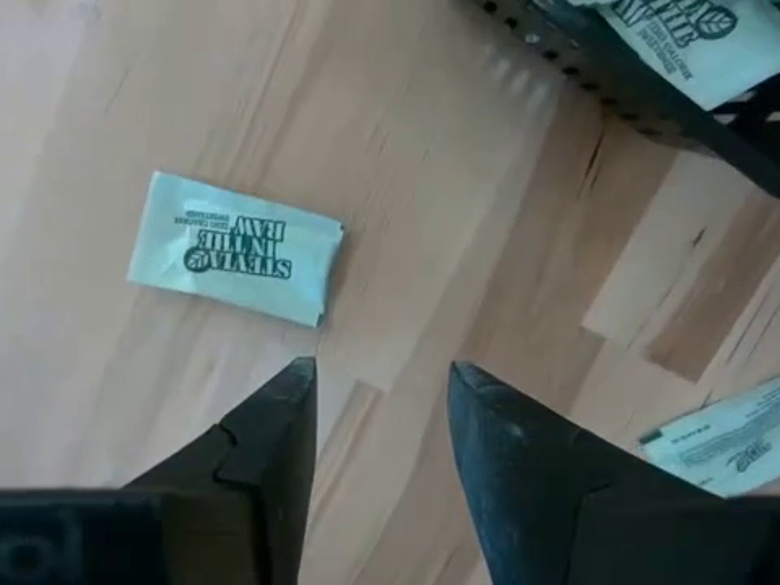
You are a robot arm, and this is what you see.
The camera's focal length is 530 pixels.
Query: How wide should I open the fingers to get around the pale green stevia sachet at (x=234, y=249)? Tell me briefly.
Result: About 34 mm across.
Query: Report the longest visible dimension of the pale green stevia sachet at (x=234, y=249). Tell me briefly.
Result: About 60 mm.
